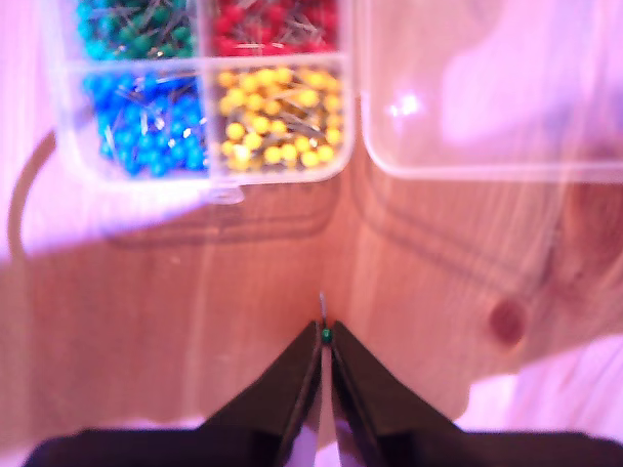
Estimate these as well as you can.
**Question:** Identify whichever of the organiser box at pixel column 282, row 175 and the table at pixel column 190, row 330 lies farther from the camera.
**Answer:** the table

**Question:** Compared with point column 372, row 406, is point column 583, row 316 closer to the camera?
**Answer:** no

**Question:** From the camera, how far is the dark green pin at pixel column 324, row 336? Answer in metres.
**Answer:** 0.126 m

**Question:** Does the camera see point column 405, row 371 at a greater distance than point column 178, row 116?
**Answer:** yes

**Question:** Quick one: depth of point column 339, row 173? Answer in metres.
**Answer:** 0.123 m

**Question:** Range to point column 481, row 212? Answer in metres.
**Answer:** 0.126 m

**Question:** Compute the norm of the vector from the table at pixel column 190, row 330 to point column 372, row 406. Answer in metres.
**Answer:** 0.065 m

